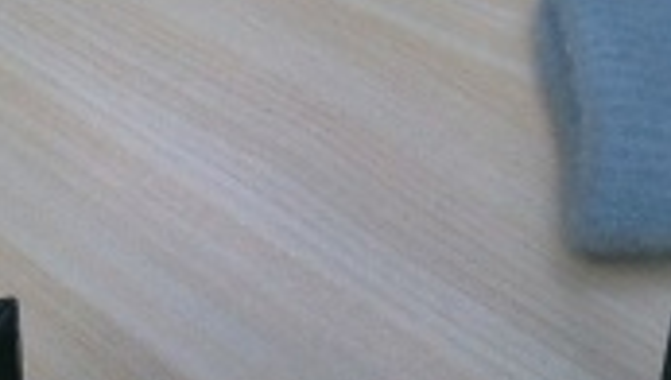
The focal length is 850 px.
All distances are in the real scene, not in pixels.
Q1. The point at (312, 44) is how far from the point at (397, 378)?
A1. Approx. 70 millimetres.

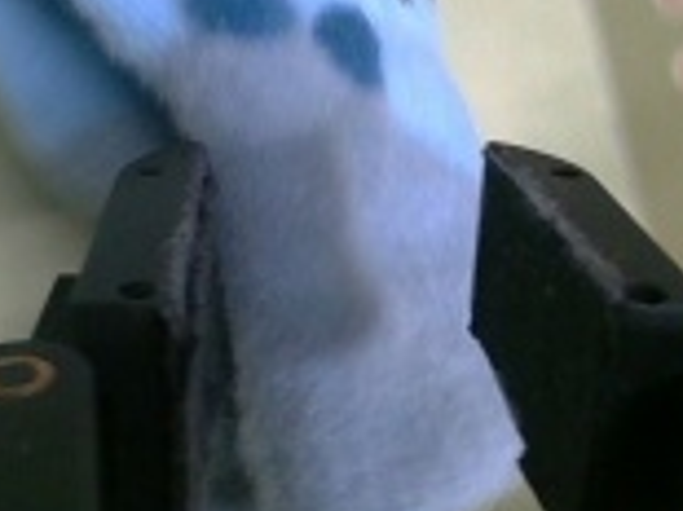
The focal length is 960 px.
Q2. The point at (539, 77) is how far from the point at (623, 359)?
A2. Approx. 125 millimetres.

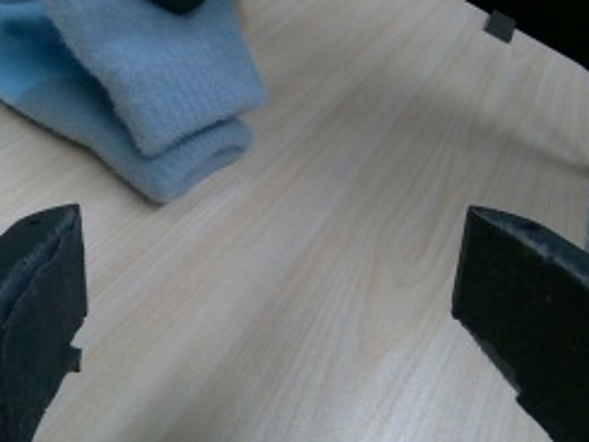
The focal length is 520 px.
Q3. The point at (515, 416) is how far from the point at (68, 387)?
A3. Approx. 142 millimetres.

